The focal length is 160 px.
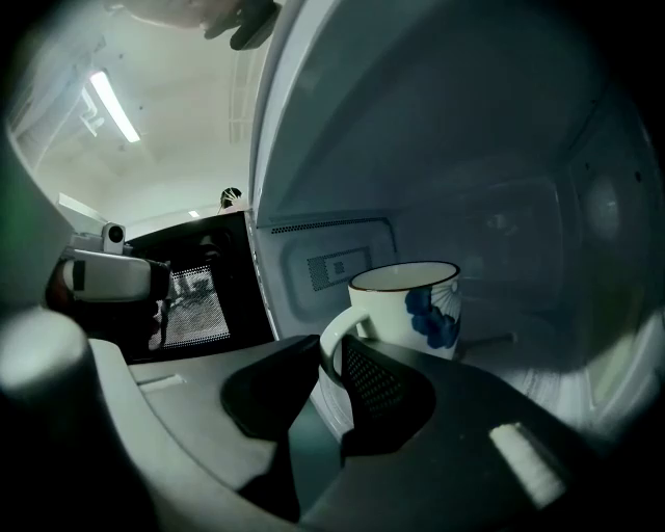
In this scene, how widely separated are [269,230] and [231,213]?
0.192 ft

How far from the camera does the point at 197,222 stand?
165mm

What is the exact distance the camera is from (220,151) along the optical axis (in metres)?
2.297

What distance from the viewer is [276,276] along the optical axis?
0.686ft

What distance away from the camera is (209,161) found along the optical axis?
2242mm

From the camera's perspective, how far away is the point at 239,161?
8.268ft

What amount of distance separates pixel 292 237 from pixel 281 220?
0.095ft

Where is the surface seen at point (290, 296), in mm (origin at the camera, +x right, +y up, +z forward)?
(-62, -52, 221)

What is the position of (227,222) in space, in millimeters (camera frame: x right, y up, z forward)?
(-141, 51, 183)

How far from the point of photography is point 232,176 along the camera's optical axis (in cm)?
251.5

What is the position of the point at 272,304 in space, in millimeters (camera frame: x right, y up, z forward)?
(-85, -62, 209)

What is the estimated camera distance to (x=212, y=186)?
237.3 centimetres

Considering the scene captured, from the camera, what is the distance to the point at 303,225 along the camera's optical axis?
222mm

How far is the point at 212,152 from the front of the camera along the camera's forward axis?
7.295ft
